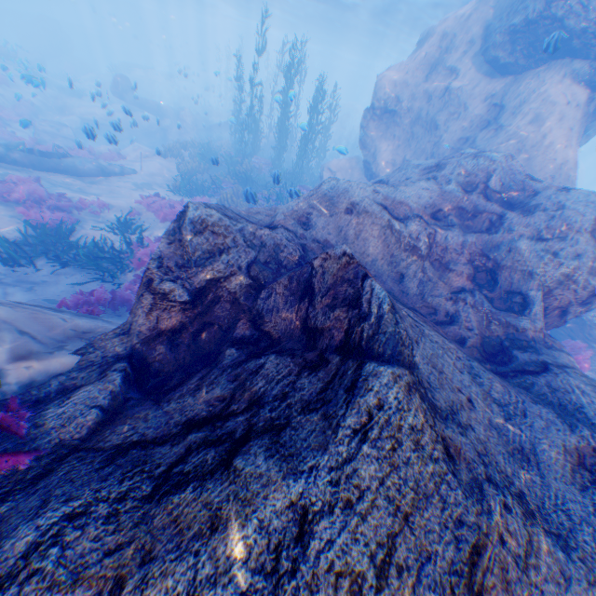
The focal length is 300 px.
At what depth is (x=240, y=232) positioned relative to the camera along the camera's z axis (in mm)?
5086

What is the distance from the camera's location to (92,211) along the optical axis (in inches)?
474

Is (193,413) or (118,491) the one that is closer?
(118,491)

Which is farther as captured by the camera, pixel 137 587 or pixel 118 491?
pixel 118 491

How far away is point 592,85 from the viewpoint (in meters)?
11.0

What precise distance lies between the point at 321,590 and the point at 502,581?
56.1 inches

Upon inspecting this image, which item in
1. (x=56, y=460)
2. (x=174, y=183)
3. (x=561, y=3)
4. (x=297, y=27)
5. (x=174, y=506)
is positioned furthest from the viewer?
(x=297, y=27)

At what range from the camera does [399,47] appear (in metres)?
38.9

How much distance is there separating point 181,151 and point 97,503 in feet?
69.3

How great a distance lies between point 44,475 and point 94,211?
40.8ft

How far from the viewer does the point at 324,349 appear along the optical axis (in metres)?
3.72

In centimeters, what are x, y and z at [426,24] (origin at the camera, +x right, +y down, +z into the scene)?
(1146, -2428, 2647)

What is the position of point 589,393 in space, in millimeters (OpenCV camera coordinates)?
(3995, 1306, 4078)

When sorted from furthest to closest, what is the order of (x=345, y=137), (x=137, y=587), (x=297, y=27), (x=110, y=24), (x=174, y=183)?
(x=110, y=24)
(x=297, y=27)
(x=345, y=137)
(x=174, y=183)
(x=137, y=587)

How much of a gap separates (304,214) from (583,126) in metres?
14.1

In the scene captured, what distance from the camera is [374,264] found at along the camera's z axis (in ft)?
21.0

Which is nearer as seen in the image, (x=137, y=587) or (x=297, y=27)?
(x=137, y=587)

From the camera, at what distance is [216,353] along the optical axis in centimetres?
452

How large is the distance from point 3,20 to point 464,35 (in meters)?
70.2

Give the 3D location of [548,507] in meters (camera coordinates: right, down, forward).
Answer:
(2.50, 2.08, 2.97)

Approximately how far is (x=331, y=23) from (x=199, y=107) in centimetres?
2051

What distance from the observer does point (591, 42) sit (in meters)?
10.3

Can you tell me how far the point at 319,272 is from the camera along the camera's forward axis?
441cm
